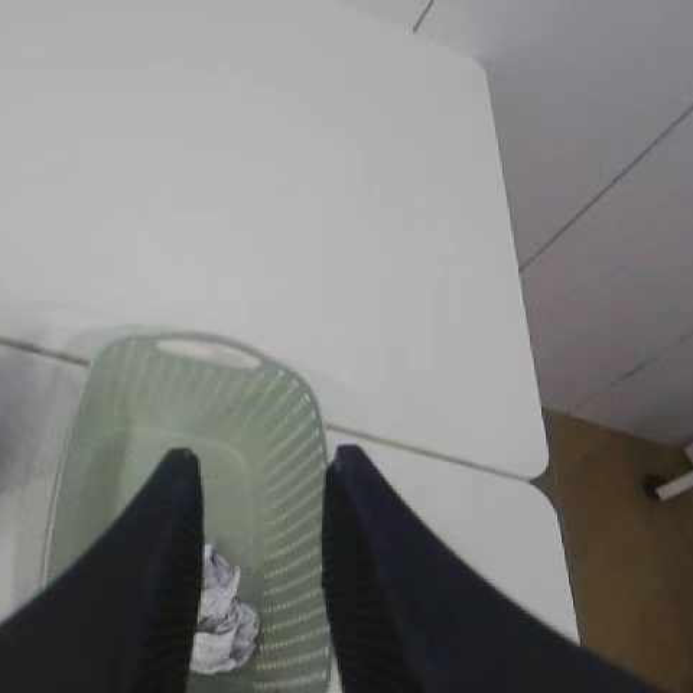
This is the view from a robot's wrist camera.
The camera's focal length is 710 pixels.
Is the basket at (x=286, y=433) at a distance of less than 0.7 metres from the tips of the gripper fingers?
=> yes
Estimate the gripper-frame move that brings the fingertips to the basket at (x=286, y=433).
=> right 0.023 metres, down 0.195 metres, forward 0.302 metres
